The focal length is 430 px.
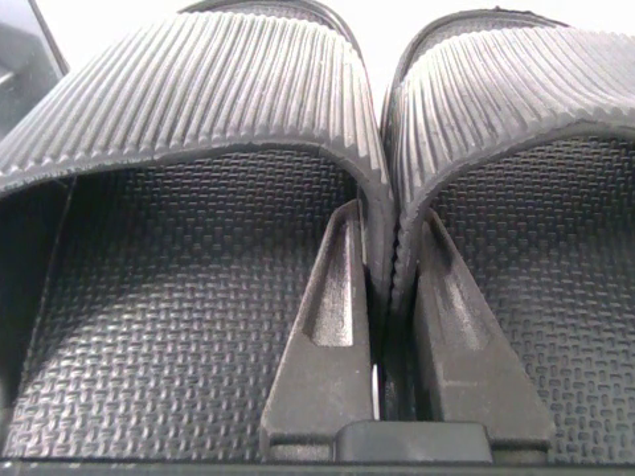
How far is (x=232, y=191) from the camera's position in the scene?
0.457 ft

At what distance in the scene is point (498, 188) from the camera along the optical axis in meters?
0.14

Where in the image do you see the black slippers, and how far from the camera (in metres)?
(196, 198), 0.140 metres

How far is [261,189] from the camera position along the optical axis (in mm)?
139

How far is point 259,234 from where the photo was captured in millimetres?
134

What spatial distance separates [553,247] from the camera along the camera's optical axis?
0.426 feet

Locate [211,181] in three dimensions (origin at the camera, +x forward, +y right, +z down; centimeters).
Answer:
(13.8, -3.3, -1.8)

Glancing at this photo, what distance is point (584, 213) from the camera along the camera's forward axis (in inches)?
5.35

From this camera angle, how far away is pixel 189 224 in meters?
0.14

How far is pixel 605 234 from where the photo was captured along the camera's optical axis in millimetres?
133

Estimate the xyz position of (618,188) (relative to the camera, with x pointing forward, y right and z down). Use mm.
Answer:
(137, 101, -17)
